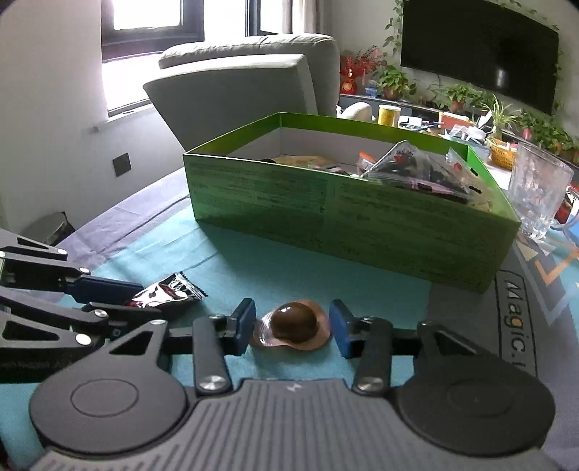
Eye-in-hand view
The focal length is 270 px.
closest to lens, point (x=124, y=140) or the grey mat at (x=514, y=326)	The grey mat at (x=514, y=326).
closest to lens, point (x=279, y=110) or point (x=289, y=185)	Point (x=289, y=185).
closest to lens, point (x=378, y=85) or point (x=243, y=284)	Point (x=243, y=284).
closest to lens, point (x=371, y=211) or point (x=411, y=359)	Point (x=411, y=359).
